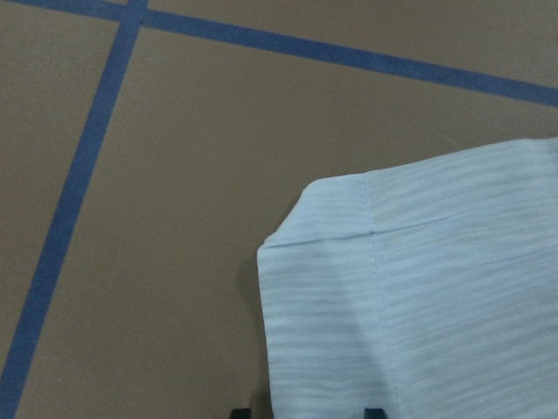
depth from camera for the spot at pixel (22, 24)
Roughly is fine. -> 19 cm
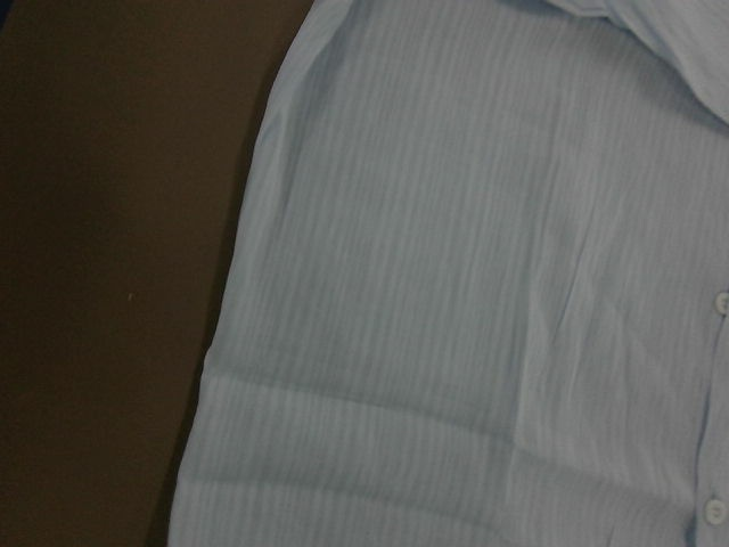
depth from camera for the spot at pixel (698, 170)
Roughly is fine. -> 29 cm
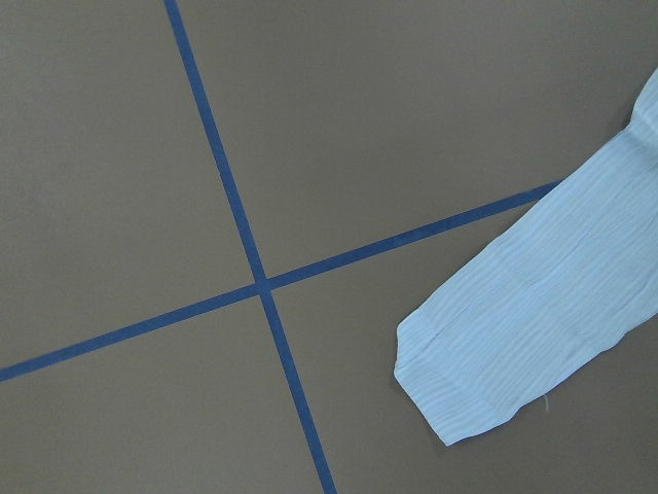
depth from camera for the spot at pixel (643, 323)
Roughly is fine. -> 39 cm
